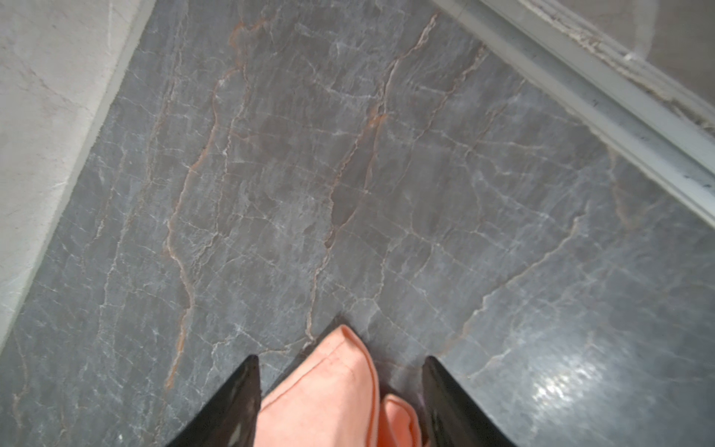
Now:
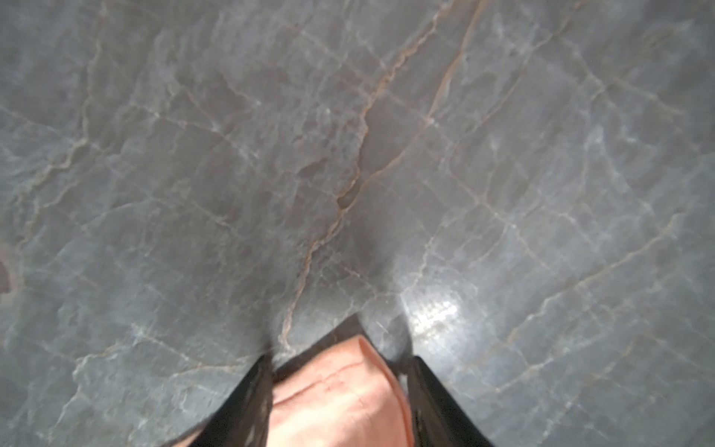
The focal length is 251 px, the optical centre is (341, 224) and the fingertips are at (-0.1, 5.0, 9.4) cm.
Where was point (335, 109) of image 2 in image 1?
[316, 196]
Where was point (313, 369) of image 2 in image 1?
[321, 349]
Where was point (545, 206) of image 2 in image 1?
[456, 227]
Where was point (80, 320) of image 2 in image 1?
[215, 322]
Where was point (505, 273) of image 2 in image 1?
[443, 278]
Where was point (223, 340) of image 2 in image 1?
[277, 333]
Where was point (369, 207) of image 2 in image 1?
[342, 245]
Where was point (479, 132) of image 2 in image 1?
[396, 191]
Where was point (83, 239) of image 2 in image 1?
[216, 279]
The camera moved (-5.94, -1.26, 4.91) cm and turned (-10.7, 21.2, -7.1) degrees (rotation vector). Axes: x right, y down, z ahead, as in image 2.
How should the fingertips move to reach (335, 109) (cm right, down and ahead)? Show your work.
Same point in image 1: (316, 196)
Lens distortion: small
With the camera's turn undone = (316, 196) rotated by (10.7, -21.2, 7.1) degrees = (218, 130)
Shift in x = 218 - 335 = -117 px
Pixels from centre = 218 - 341 = -123 px
Depth = (focal length * move right - pixels from centre * move ahead) / shift = (251 * (-5.94) - (-123) * 4.91) / (-117) = (-1490.94 - (-603.93)) / (-117) = -887.01 / (-117) = 7.6 cm
Right of the camera ~ -0.2 cm
Down from the camera ~ -3.3 cm
Offset = (right, down, depth) - fingertips = (-0.2, -3.3, 7.6) - (-0.1, 5.0, 9.4) = (-0.1, -8.3, -1.8) cm
If I closed now, would that point be between the fingertips? no
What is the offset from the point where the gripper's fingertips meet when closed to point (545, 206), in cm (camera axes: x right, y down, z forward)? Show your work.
Same point in image 1: (456, 227)
Lens distortion: small
With the camera's turn undone = (456, 227) rotated by (10.7, -21.2, 7.1) degrees = (358, 189)
Shift in x = 358 - 545 = -187 px
Pixels from centre = 358 - 341 = 17 px
Depth = (focal length * move right - pixels from centre * move ahead) / shift = (251 * (-5.94) - 17 * 4.91) / (-187) = (-1490.94 - 83.47) / (-187) = -1574.41 / (-187) = 8.4 cm
Right of the camera = (x - centre x) * depth / focal length = (545 - 341) * 8.4 / 251 = 6.8 cm
Down from the camera = (y - centre y) * depth / focal length = (206 - 224) * 8.4 / 251 = -0.6 cm
Offset = (right, down, depth) - fingertips = (6.8, -0.6, 8.4) - (-0.1, 5.0, 9.4) = (6.9, -5.6, -1.0) cm
If I closed now, would that point be between the fingertips? no
